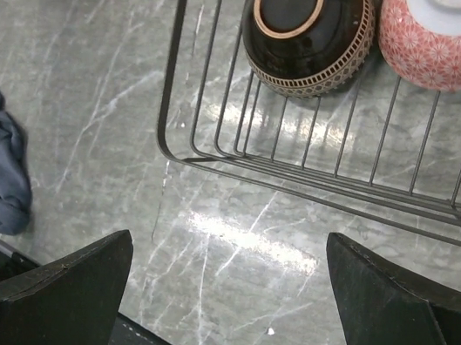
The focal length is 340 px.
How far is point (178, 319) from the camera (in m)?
0.403
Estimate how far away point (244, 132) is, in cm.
36.1
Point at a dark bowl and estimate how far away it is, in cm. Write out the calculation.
Location: (307, 37)
Edges: (244, 43), (370, 43)
Span in pixels = 370 - 244 = 126 px
Real span: about 10.0 cm
Depth = focal length * real span / span in pixels = 340 * 10.0 / 126 = 27.0 cm
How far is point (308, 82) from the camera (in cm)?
27.3
